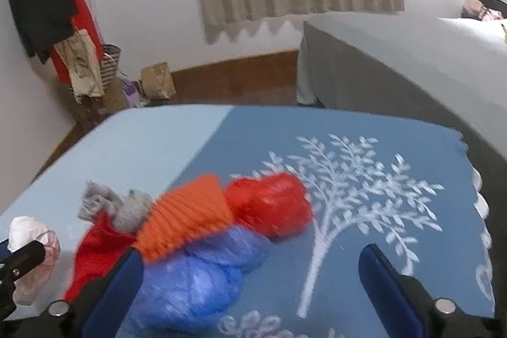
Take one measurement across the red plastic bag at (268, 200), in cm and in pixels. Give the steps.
Actual size ≈ 4.5 cm
Edge pixels: (265, 176), (273, 237)
Size in the image = sqrt((273 - 265)^2 + (237 - 176)^2) = 62 px
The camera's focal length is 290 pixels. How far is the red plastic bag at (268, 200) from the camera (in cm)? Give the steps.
Depth = focal length * actual size / size in the image = 290 * 4.5 / 62 = 21.0 cm
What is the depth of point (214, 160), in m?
0.332
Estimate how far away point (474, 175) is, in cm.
24.6
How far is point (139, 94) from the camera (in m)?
2.050
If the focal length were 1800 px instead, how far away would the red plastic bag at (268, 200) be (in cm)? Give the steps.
Depth = focal length * actual size / size in the image = 1800 * 4.5 / 62 = 130.6 cm
